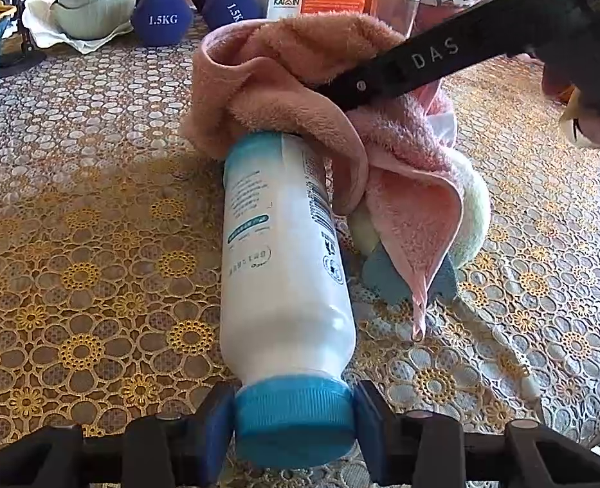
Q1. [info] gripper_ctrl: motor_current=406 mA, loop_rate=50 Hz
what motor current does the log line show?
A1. the log line shows a motor current of 406 mA.

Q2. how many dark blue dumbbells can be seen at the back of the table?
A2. there are two dark blue dumbbells.

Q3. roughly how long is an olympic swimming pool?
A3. 50 metres

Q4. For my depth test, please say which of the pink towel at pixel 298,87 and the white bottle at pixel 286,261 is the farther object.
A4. pink towel

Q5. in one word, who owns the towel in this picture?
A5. unknown

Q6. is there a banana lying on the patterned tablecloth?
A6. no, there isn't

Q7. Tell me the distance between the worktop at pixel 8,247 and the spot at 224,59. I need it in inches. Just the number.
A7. 6.0

